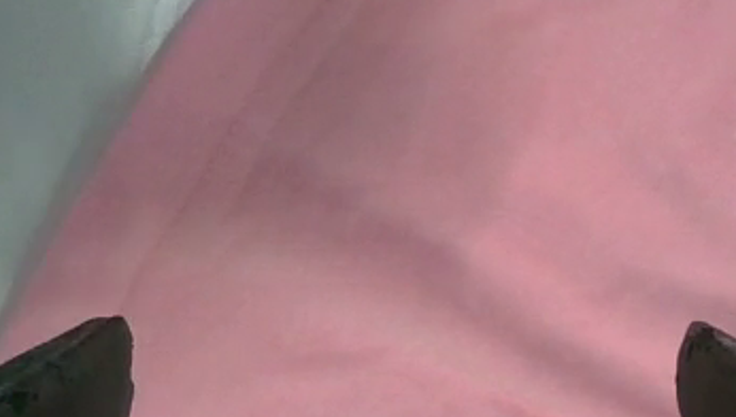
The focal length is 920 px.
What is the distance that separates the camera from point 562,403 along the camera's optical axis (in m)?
0.217

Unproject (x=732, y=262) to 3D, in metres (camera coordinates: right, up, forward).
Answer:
(0.090, -0.013, 0.222)

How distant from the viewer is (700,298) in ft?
0.729

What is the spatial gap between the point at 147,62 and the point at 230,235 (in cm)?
3.6

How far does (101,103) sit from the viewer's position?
158mm

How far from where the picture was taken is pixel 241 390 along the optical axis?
186 mm

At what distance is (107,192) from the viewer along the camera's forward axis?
0.163 m

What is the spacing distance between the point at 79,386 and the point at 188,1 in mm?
67

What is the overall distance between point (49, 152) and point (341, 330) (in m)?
0.068

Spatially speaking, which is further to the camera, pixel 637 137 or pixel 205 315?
pixel 637 137

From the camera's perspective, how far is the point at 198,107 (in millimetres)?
164

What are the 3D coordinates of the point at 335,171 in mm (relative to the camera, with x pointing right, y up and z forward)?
(-6, 7, 177)

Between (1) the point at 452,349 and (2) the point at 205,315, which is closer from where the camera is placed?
(2) the point at 205,315

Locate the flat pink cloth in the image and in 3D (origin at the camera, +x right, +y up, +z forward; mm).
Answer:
[609,173], at (53, 8, 200)

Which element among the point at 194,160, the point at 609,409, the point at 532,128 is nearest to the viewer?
the point at 194,160

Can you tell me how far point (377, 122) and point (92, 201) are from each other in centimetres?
5.4

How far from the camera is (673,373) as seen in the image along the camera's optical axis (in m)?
0.227

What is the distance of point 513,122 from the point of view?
187mm
